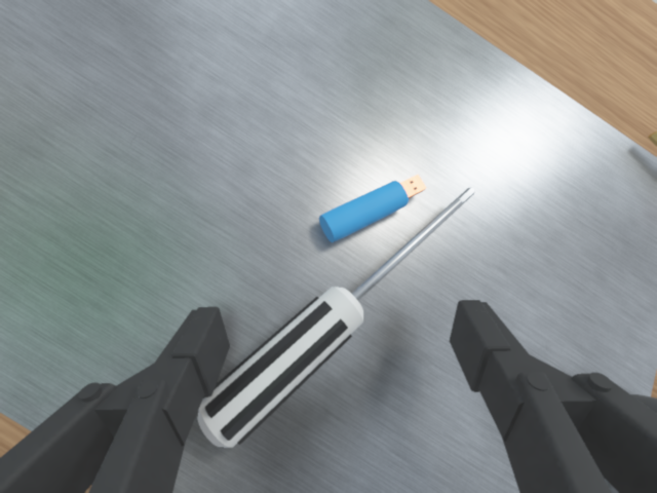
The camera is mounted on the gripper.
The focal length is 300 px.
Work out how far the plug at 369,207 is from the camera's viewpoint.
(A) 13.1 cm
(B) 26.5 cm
A
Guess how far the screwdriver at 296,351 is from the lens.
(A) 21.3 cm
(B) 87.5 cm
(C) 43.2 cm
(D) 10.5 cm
D
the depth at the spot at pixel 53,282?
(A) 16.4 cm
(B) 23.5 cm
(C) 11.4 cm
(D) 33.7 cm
C
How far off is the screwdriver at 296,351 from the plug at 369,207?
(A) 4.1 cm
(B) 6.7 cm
B
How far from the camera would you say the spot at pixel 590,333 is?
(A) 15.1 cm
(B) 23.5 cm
A
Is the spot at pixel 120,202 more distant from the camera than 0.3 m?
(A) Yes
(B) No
B
